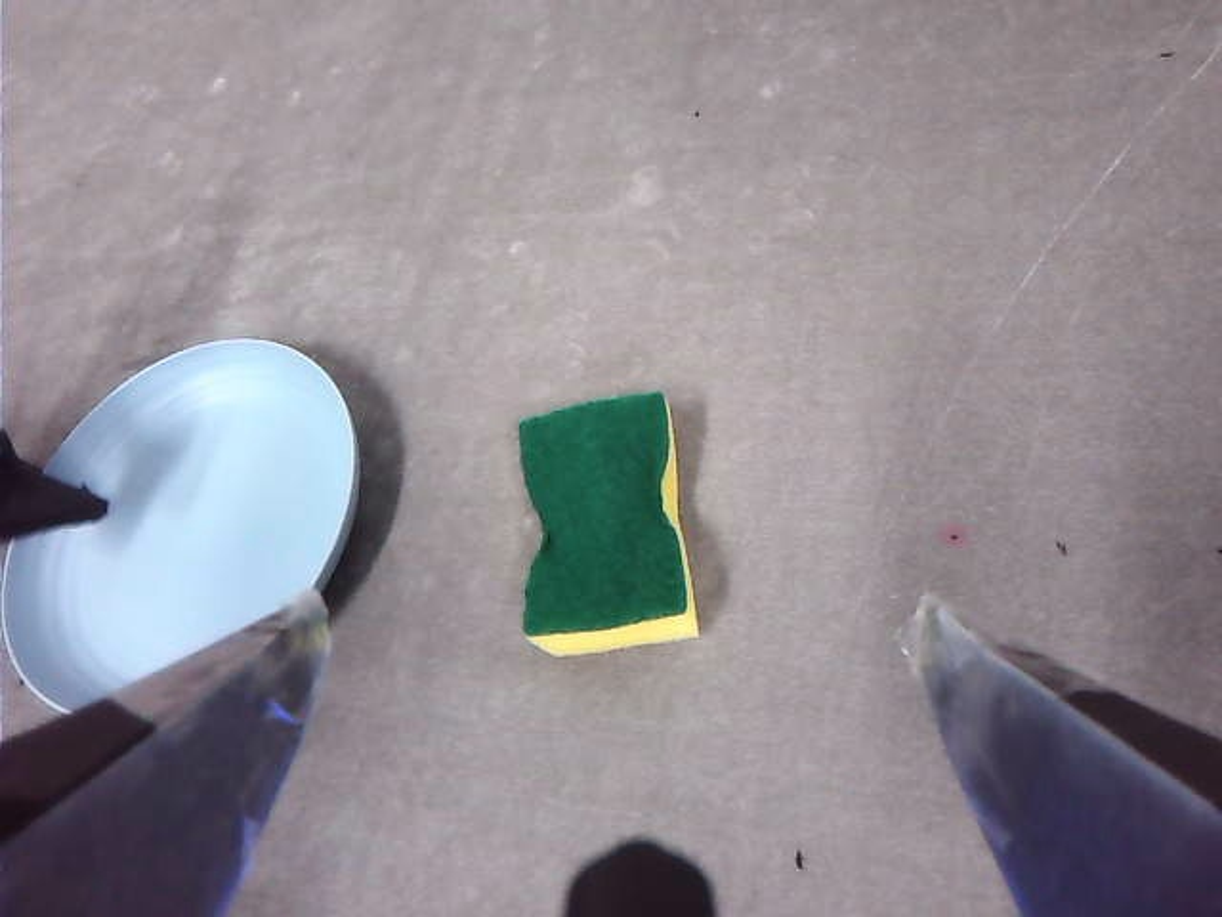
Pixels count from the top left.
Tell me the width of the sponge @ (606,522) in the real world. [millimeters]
57 millimeters
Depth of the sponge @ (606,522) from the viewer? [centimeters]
34.5 centimeters
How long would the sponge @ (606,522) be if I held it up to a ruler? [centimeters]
10.3 centimeters
